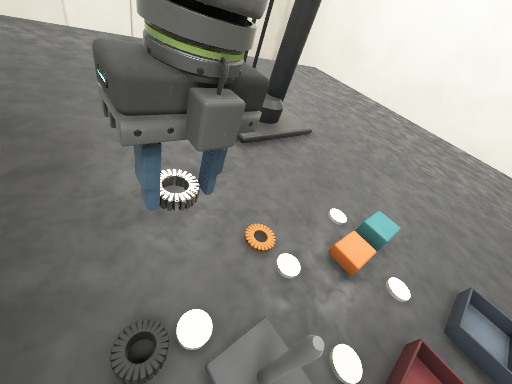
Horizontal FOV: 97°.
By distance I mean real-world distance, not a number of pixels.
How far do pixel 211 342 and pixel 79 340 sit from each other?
0.146 m

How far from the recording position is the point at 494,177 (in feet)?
3.905

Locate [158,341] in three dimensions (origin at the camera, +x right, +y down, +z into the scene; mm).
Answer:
(-106, 162, 246)

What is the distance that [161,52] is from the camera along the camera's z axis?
0.127 m

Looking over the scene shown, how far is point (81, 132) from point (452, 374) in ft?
2.558

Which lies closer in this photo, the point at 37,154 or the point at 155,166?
the point at 155,166

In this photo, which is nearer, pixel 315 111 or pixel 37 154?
pixel 37 154

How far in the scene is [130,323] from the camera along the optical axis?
27.4 cm

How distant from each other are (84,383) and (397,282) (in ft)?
1.632

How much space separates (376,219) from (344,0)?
2658mm

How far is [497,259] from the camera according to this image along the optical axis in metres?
0.624

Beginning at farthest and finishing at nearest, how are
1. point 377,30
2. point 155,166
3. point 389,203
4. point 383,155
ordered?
point 377,30 > point 383,155 > point 389,203 > point 155,166

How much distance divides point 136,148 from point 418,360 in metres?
0.477

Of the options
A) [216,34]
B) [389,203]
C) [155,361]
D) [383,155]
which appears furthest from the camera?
[383,155]

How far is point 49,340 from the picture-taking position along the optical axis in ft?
0.796

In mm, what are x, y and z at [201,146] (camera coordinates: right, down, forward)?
(-36, -30, 150)

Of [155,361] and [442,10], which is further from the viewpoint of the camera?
[442,10]

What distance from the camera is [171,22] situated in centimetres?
11.3

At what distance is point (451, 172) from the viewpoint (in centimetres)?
104.1

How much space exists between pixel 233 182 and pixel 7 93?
21.65 inches

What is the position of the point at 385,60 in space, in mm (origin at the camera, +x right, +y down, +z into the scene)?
(1194, -1213, 2085)

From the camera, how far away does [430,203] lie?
748mm

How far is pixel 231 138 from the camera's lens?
162mm
